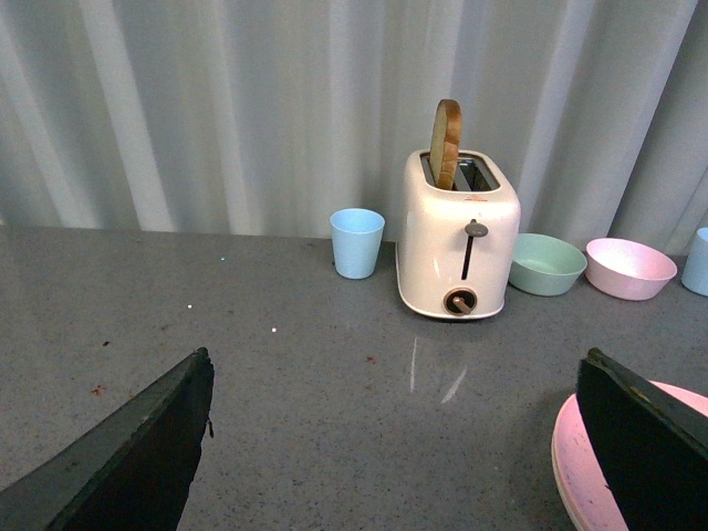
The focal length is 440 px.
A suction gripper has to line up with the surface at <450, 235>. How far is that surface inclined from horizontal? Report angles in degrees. Approx. 88 deg.
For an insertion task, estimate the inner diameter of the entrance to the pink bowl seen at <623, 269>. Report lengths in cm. Approx. 11.0 cm.
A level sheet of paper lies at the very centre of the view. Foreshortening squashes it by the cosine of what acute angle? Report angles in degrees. Approx. 59 deg.
